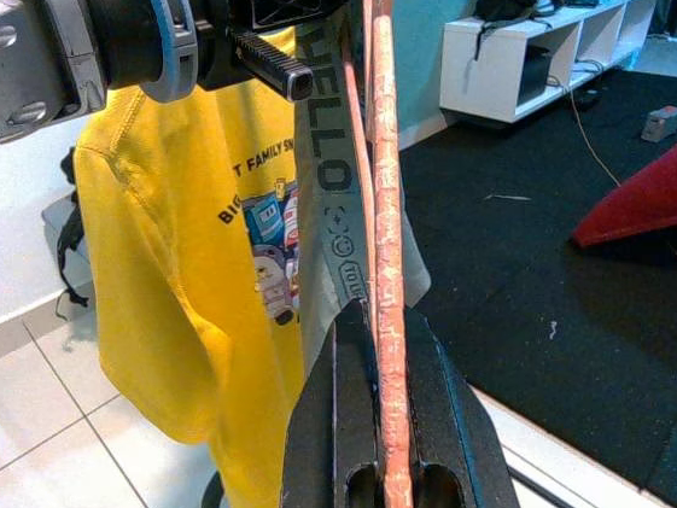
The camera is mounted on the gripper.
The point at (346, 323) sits 9.0 cm from the camera.
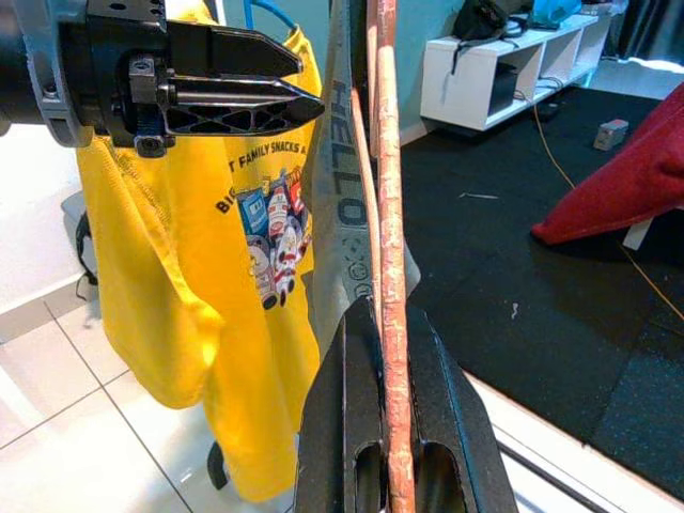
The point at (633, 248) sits 134.7 cm from the camera.
